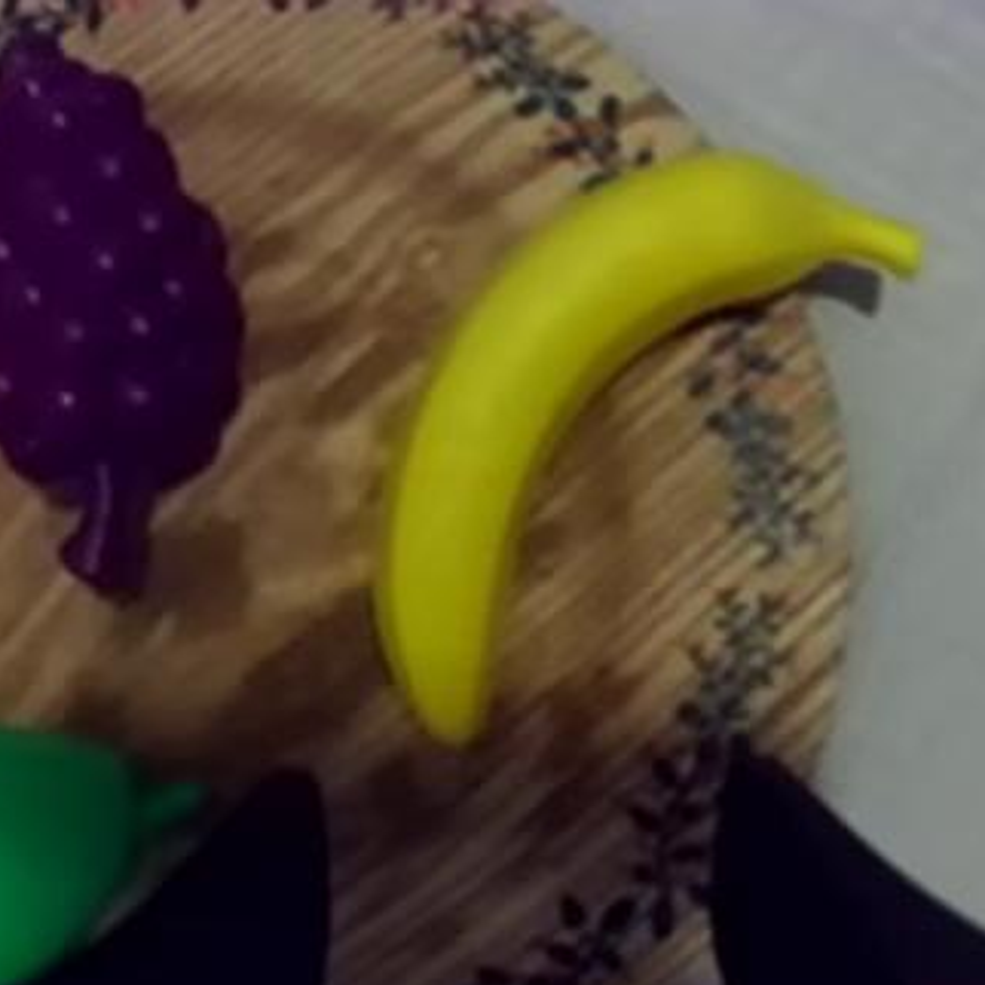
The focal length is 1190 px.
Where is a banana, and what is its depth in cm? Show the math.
Pixel: (702, 234)
Endpoints: (378, 617), (794, 178)
Span in pixels = √((794 - 378)² + (617 - 178)²) = 605 px
Physical span ≈ 13.8 cm
Distance = focal length · physical span / span in pixels = 1190 · 13.8 / 605 = 27.1 cm
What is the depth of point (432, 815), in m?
0.272
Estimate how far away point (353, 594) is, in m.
0.285
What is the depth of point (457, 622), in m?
0.256
